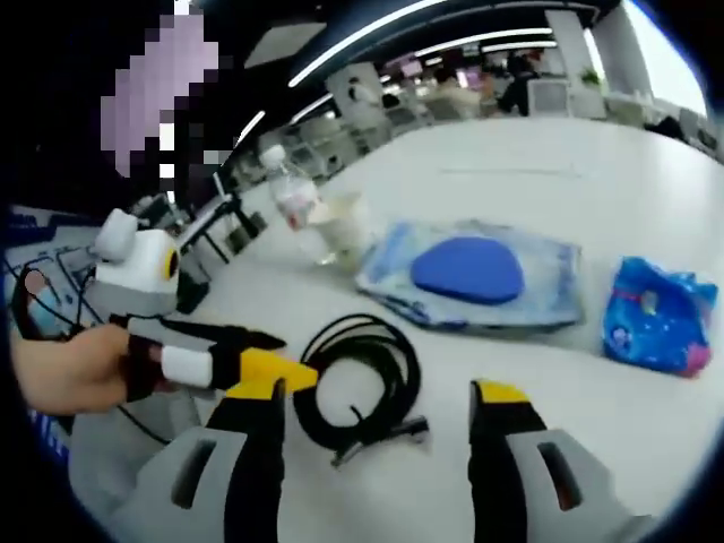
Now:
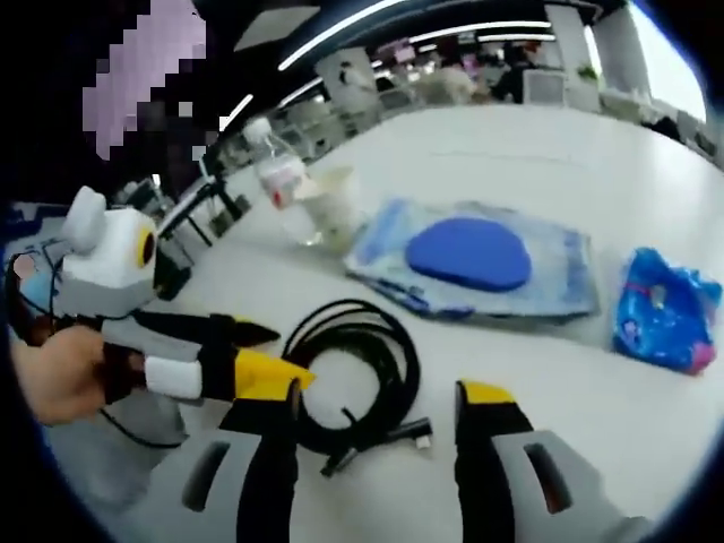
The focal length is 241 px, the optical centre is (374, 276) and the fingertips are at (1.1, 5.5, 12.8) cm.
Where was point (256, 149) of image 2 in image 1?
[269, 169]
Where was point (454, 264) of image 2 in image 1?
[453, 280]
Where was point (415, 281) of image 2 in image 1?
[419, 296]
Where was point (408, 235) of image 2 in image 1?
[413, 255]
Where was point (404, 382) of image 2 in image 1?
[406, 385]
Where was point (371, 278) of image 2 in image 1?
[380, 295]
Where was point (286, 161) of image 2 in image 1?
[300, 185]
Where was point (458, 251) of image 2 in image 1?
[457, 269]
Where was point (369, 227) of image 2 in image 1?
[377, 249]
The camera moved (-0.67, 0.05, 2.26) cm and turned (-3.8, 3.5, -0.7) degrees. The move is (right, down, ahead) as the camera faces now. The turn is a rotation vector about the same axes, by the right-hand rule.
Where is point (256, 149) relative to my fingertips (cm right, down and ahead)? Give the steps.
In image 1: (269, 169)
Lens distortion: too large to triangulate
Depth by eye ≈ 22.5 cm
Right of the camera ≈ -13.6 cm
Down from the camera ≈ -14.6 cm
From the fingertips = (right, down, depth) - fingertips = (-13.6, -14.6, 22.5) - (1.1, 5.5, 12.8) = (-14.7, -20.1, 9.7) cm
Between the fingers? no
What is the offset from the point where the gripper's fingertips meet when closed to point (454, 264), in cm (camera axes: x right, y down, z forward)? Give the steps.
In image 1: (453, 280)
Lens distortion: small
Corrected for the turn = (453, 280) rotated by (3.8, -3.5, 0.7) degrees = (437, 265)
Parallax in x = 437 - 454 = -17 px
Pixels from centre = 437 - 374 = 63 px
Depth = (focal length · move right - pixels from centre · move ahead) / parallax = (241 · (-0.67) - 63 · 2.26) / (-17) = (-161.47 - 142.38) / (-17) = -303.85 / (-17) = 17.9 cm
Right of the camera ≈ 6.2 cm
Down from the camera ≈ -0.9 cm
From the fingertips = (right, down, depth) - fingertips = (6.2, -0.9, 17.9) - (1.1, 5.5, 12.8) = (5.1, -6.4, 5.1) cm
Between the fingers? no
